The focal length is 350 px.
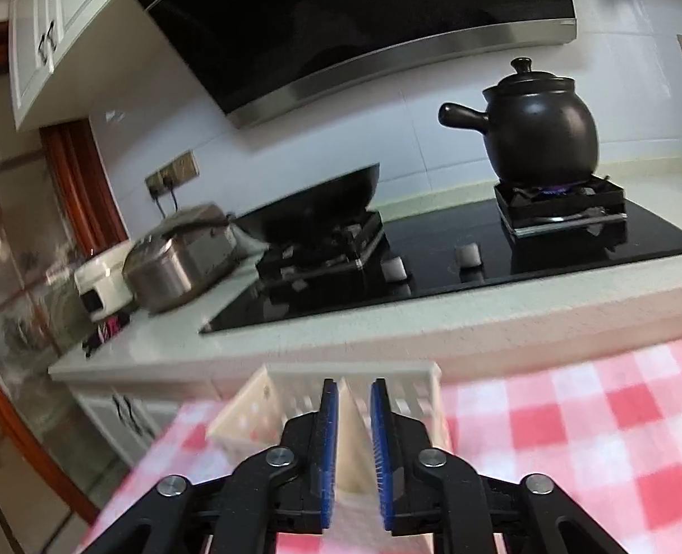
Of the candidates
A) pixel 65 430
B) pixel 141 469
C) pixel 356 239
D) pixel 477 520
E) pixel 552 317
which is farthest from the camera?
pixel 65 430

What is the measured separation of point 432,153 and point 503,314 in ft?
2.041

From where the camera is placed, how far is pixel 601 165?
2.251 ft

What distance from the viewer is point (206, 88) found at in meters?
0.743

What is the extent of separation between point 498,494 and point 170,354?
0.583 m

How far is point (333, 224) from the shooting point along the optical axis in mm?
610

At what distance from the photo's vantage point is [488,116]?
489 mm

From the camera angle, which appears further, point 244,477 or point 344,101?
point 344,101

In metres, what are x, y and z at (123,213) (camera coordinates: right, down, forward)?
(-0.900, -0.281, 1.216)

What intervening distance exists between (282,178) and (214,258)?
30.3 centimetres

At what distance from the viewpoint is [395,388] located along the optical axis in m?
0.224

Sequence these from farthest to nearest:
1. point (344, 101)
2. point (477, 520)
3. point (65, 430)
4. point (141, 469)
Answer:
point (65, 430) > point (344, 101) > point (141, 469) > point (477, 520)

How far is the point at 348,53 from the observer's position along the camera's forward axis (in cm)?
66.6

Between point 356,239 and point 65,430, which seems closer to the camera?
point 356,239

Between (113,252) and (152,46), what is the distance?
0.704 metres

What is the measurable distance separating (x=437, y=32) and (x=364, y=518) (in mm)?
831

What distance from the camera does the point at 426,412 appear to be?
21.8cm

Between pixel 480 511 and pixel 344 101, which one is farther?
pixel 344 101

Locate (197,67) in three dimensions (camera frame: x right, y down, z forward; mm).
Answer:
(-354, -528, 692)

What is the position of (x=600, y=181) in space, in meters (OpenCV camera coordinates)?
(0.419, -0.166, 0.432)

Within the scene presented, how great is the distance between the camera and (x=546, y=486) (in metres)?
0.058

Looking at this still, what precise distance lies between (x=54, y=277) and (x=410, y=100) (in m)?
1.409

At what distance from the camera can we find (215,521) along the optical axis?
60mm
